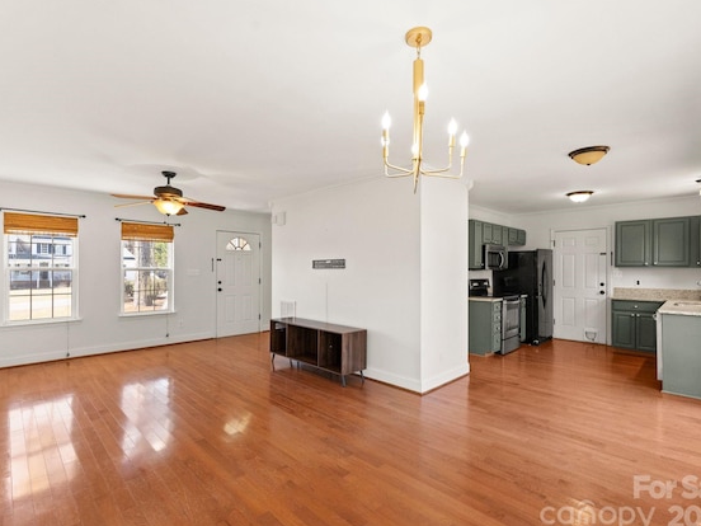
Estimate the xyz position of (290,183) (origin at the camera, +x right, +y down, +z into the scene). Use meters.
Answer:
(-0.80, -1.06, 5.06)

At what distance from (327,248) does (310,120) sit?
2506mm

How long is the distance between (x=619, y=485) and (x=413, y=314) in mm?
2294

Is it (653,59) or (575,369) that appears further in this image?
(575,369)

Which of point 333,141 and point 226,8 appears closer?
point 226,8

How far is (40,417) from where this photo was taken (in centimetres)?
356

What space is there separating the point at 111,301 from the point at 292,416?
14.1ft

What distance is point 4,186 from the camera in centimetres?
524

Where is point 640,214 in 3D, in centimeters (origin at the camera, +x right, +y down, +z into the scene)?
(497, -84, 635)

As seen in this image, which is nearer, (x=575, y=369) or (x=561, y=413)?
(x=561, y=413)

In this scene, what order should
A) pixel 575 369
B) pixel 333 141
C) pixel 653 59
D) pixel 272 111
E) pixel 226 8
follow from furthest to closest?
pixel 575 369, pixel 333 141, pixel 272 111, pixel 653 59, pixel 226 8

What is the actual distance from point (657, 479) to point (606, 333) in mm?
4928

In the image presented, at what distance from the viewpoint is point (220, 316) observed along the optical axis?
24.6 feet

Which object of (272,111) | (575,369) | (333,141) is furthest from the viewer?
(575,369)

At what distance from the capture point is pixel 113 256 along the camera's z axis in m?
6.15

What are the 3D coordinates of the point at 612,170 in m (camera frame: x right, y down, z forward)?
(3.06, -1.07, 4.34)

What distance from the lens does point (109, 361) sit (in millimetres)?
5636

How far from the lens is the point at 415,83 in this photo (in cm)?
171

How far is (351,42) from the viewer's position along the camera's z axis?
1.92 m

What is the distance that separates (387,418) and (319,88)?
2.81 m

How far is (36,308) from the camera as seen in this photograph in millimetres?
5525

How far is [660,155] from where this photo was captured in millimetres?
3744

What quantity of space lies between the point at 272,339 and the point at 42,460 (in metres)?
2.88
